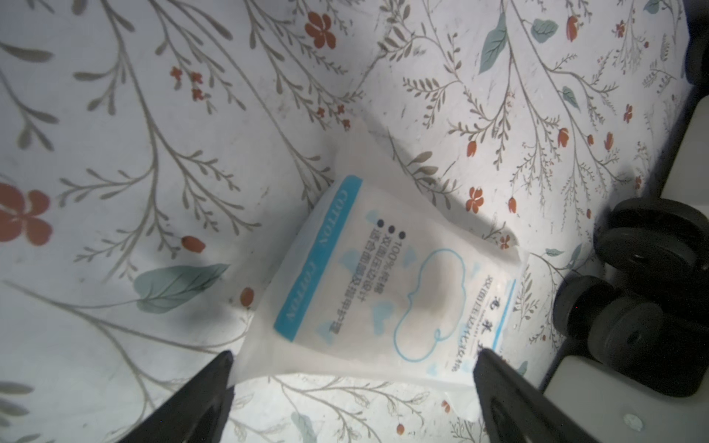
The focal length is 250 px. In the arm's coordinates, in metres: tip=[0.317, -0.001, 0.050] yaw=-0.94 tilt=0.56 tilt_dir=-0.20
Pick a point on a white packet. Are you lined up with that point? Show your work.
White packet: at (387, 300)
Going straight down, the gripper lands at: (347, 358)
Gap right in the picture ≈ 0.017 m
Gap up in the picture ≈ 0.020 m
Picture right, in the arm's axes = (cos(yaw), sin(yaw)) = (cos(-0.94), sin(-0.94)) = (0.590, -0.808)
Picture up, in the arm's axes = (-sin(yaw), cos(yaw)) = (0.808, 0.590)
Move = gap right · picture right + gap up · picture up = 0.017 · (0.590, -0.808) + 0.020 · (0.808, 0.590) = (0.026, -0.002) m
Goal = tip + move = (0.317, -0.001) + (0.026, -0.002) = (0.343, -0.003) m
Length of the move = √(0.026² + (-0.002)²) = 0.026 m
Lined up (within 0.02 m)? 0.026 ≥ 0.02, so no
